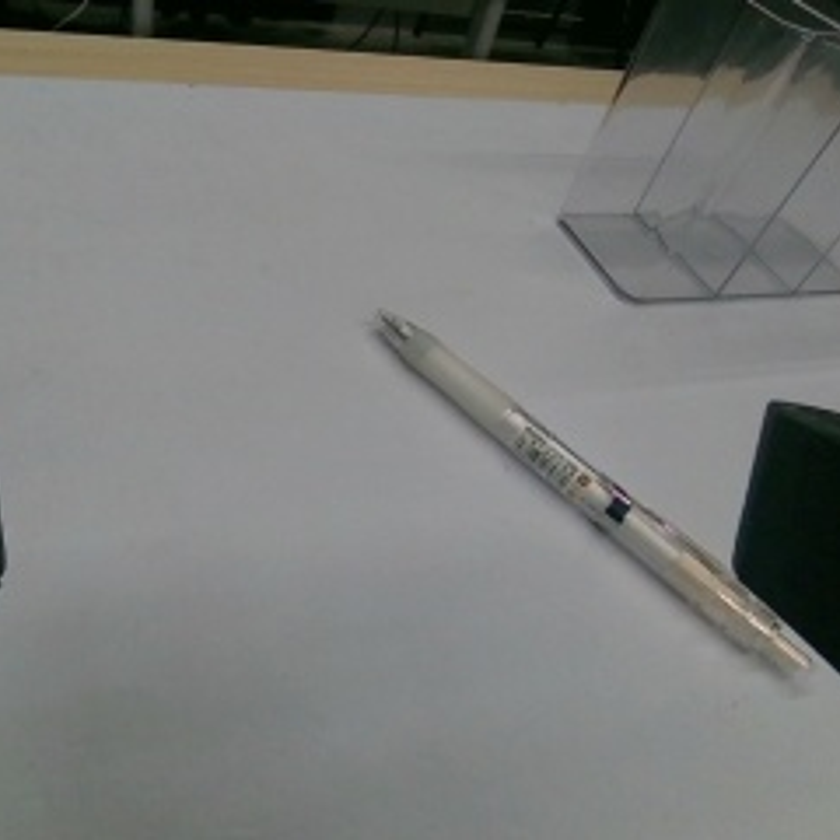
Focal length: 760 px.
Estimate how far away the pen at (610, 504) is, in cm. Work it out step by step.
Actual size ~ 14.9 cm
Edge pixels: (384, 312), (803, 668)
Size in pixels = sqrt((803 - 384)**2 + (668 - 312)**2) = 550 px
Depth = focal length * actual size / size in pixels = 760 * 14.9 / 550 = 20.6 cm
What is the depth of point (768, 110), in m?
0.23
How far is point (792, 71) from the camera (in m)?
0.23
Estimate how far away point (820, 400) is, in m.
0.27
